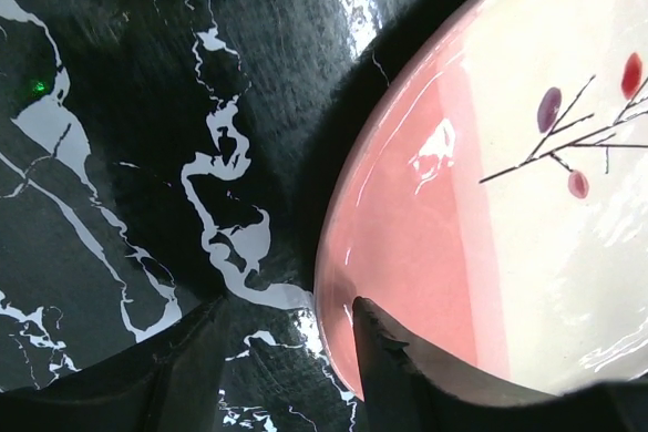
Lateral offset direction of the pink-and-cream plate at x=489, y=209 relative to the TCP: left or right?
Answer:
In this image, the pink-and-cream plate at x=489, y=209 sits on the gripper's right.
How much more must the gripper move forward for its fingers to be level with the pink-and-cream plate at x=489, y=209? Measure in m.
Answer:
The remaining forward travel before the fingers are even with the pink-and-cream plate at x=489, y=209 is 0.021 m.
